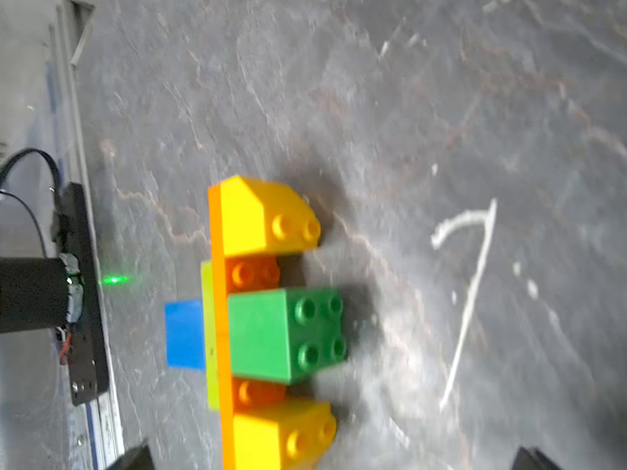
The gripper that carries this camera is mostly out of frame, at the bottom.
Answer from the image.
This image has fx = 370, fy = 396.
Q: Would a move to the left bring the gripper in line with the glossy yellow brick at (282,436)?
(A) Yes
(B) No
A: A
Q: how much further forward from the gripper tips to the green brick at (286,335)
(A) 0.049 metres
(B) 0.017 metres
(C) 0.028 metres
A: A
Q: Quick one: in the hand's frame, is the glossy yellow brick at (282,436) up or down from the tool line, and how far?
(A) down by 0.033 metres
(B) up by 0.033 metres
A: A
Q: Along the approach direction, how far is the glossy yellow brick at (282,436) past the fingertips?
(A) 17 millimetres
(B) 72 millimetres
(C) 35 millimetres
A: C
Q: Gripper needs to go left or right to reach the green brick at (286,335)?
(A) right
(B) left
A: B
